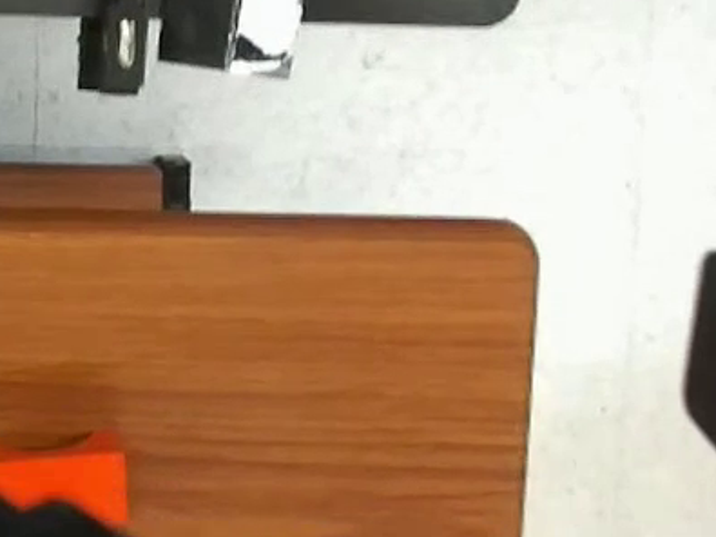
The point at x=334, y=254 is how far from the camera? approx. 55 cm
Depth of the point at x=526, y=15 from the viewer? approx. 134 cm
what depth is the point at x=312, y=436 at approx. 56 cm
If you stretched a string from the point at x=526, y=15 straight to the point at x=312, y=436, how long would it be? approx. 87 cm
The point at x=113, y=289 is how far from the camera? approx. 53 cm
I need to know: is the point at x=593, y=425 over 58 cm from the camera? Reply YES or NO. YES
